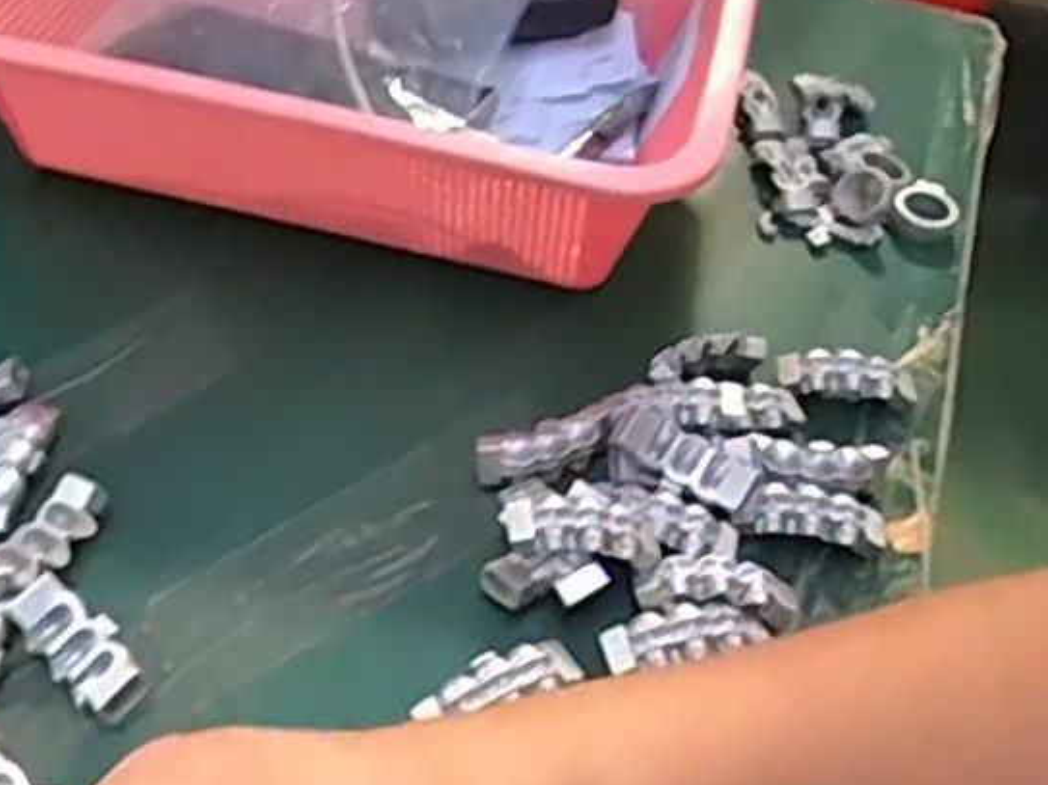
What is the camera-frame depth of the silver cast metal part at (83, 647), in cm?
34.2
